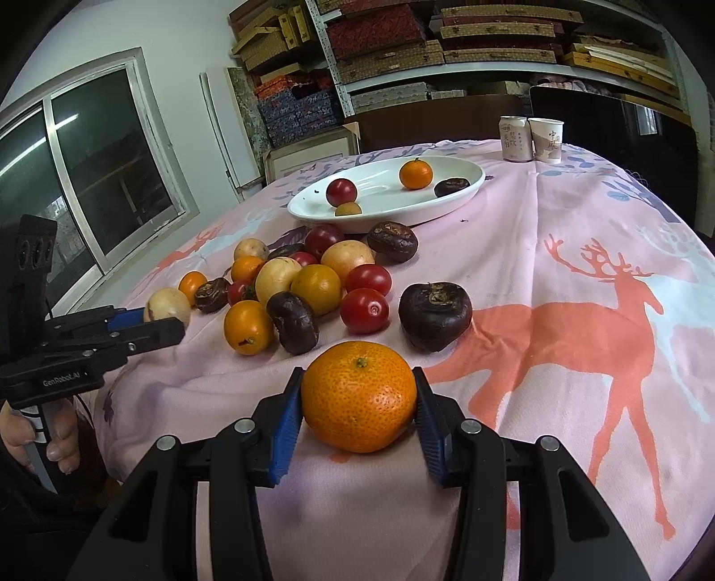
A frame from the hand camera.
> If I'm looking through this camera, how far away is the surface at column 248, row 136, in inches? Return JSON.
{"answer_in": 55.1}
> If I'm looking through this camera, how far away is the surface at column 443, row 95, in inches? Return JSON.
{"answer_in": 39.0}
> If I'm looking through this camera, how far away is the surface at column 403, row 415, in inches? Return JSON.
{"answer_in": 3.7}
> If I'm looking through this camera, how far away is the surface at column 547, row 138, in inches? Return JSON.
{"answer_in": 13.5}
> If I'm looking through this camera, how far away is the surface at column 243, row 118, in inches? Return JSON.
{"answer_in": 52.0}
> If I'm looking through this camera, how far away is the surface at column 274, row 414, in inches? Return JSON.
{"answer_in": 3.3}
